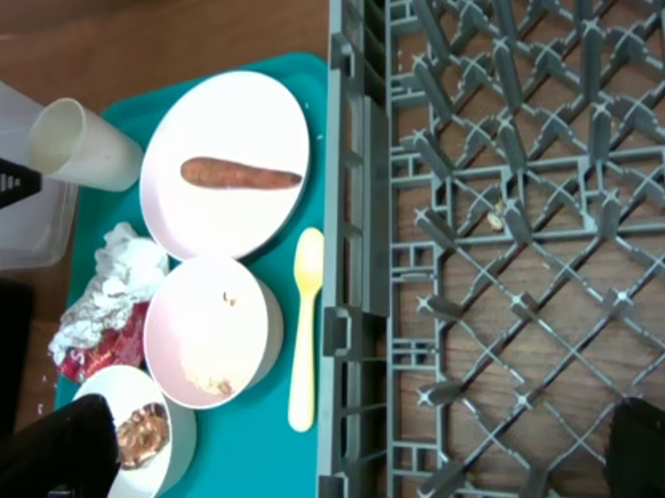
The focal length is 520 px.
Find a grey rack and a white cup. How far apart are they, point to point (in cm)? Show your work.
Grey rack: pixel (600, 246), depth ≈ 34.8 cm
White cup: pixel (82, 154), depth ≈ 47.0 cm
Gap in the image plane ≈ 42.2 cm
Depth gap = 47.0 - 34.8 = 12.2 cm
Straight-line distance = sqrt(gap in the image plane^2 + depth gap^2) = sqrt(42.2^2 + 12.2^2) = 43.9 cm
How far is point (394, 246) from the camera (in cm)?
39.7
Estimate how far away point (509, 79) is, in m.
0.36
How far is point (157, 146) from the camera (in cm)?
51.9
